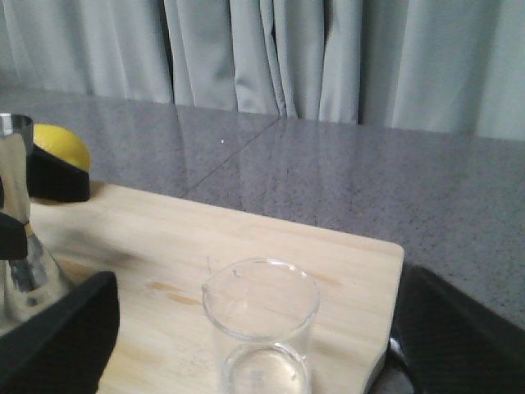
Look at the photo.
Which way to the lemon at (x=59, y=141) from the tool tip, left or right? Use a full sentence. To reach the lemon at (x=59, y=141), the hand has to go left.
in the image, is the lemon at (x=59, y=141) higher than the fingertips Yes.
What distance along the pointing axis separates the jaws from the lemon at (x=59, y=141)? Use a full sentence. Only counting the approach direction, the lemon at (x=59, y=141) is forward of the fingertip plane by 243 millimetres.
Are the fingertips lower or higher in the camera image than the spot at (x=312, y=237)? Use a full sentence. In the camera image, the fingertips appear lower than the spot at (x=312, y=237).
